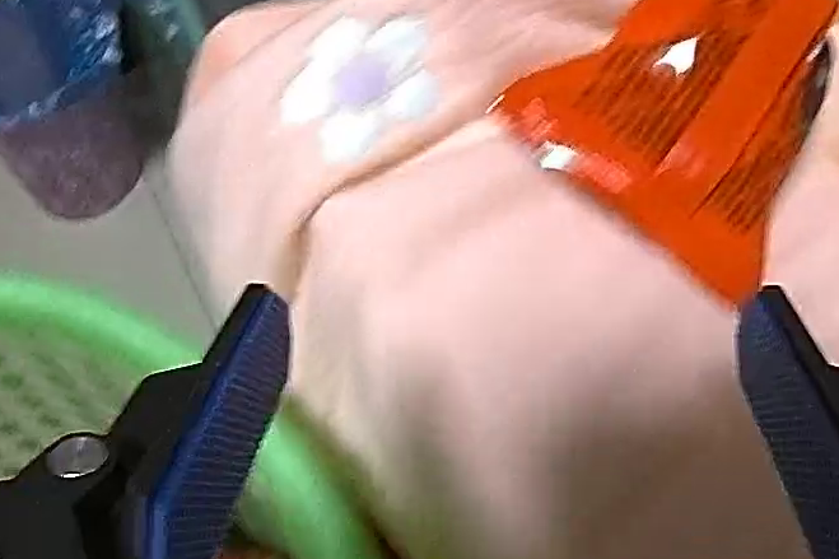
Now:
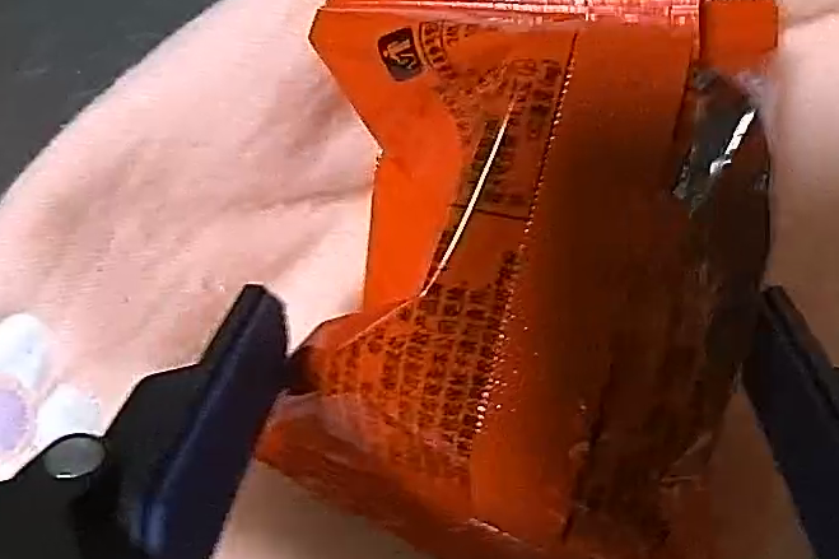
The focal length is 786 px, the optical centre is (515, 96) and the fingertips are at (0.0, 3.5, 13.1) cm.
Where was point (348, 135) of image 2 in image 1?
out of view
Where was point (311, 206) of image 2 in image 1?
[589, 23]
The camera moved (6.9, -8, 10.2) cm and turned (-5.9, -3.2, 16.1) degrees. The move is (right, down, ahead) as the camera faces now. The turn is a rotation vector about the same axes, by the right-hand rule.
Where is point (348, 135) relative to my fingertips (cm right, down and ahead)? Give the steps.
Match in image 1: out of view, so can't triangulate
Depth by eye ≈ 14.4 cm
Right of the camera = (x - centre x) * depth / focal length = (348 - 515) * 14.4 / 786 = -3.1 cm
Down from the camera = (y - centre y) * depth / focal length = (135 - 96) * 14.4 / 786 = 0.7 cm
From the fingertips = (right, down, depth) - fingertips = (-3.1, 0.7, 14.4) - (0.0, 3.5, 13.1) = (-3.1, -2.8, 1.3) cm
Is that point where the fingertips would close? no
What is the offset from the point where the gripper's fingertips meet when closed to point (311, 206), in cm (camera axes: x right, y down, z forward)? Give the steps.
Match in image 1: (589, 23)
Lens distortion: small
Corrected for the turn = (589, 23) rotated by (5.9, 3.2, -16.1) degrees = (599, -84)
Shift in y = -84 - 206 = -290 px
Pixels from centre = -84 - 96 = -180 px
Depth = (focal length * move down - pixels from centre * move ahead) / shift = (786 * (-8) - (-180) * 10.2) / (-290) = (-6288 - (-1836)) / (-290) = -4452 / (-290) = 15.4 cm
Right of the camera = (x - centre x) * depth / focal length = (311 - 515) * 15.4 / 786 = -4.0 cm
Down from the camera = (y - centre y) * depth / focal length = (206 - 96) * 15.4 / 786 = 2.2 cm
From the fingertips = (right, down, depth) - fingertips = (-4.0, 2.2, 15.4) - (0.0, 3.5, 13.1) = (-4.0, -1.3, 2.3) cm
Is that point where the fingertips would close? no
